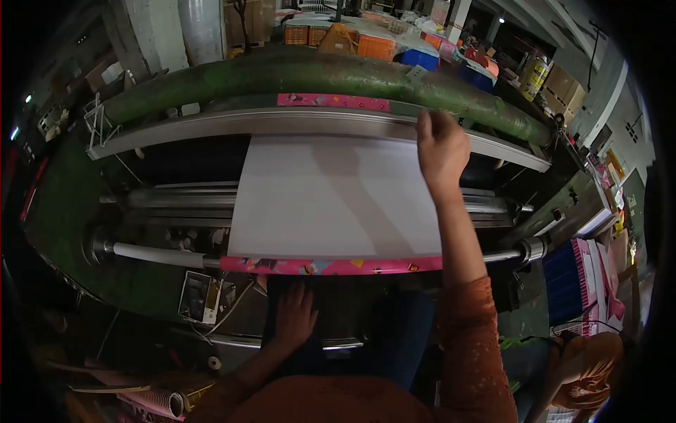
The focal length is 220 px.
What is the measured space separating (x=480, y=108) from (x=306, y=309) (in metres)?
0.56

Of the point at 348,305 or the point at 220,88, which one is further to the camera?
the point at 348,305

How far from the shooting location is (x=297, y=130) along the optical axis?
1.042 feet

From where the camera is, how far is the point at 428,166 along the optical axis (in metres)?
0.24

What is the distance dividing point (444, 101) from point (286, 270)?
1.350ft

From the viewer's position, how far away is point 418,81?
290mm

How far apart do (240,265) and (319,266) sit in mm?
135

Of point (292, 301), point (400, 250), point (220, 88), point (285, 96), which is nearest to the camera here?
point (220, 88)

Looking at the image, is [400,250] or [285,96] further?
[285,96]

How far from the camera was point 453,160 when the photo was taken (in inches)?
8.99

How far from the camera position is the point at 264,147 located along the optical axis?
479 millimetres

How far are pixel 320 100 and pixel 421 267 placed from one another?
0.74m

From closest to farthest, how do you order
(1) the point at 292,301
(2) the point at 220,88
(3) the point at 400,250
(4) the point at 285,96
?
1. (2) the point at 220,88
2. (3) the point at 400,250
3. (1) the point at 292,301
4. (4) the point at 285,96

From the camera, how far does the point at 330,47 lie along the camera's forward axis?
1682 mm

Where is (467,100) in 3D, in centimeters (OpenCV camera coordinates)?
(26.0, -21.9, 30.8)

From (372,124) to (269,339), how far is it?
1.566 feet

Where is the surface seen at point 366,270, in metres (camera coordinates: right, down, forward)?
(0.061, 0.094, 0.360)

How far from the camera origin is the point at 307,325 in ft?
1.43

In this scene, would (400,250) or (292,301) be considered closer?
(400,250)

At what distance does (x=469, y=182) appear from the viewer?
57.5 cm

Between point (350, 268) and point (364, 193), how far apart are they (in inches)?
6.87

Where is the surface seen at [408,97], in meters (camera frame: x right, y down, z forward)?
(0.132, -0.204, 0.316)

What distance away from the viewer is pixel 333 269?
0.36 metres
